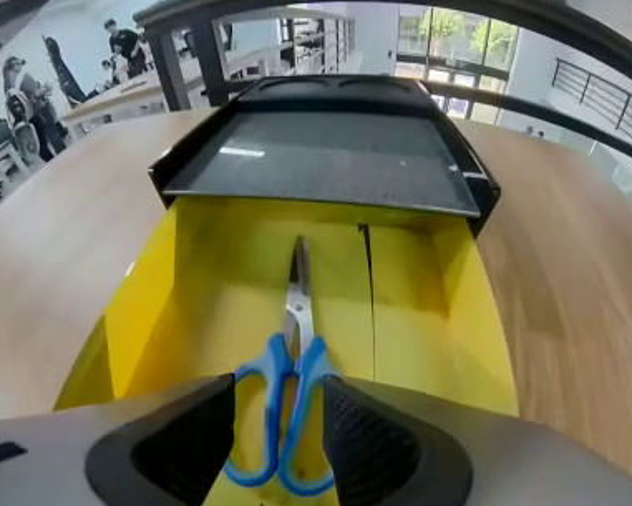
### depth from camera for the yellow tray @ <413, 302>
Close to 15.8 centimeters.

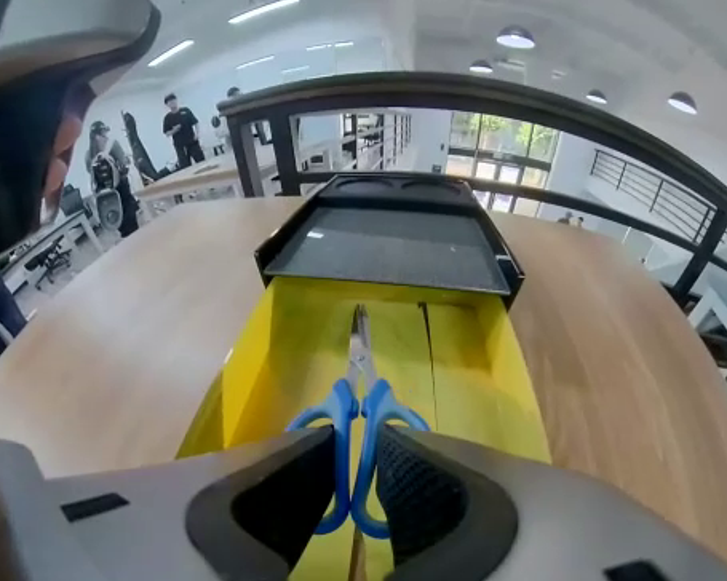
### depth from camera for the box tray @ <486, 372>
Close to 17.6 centimeters.

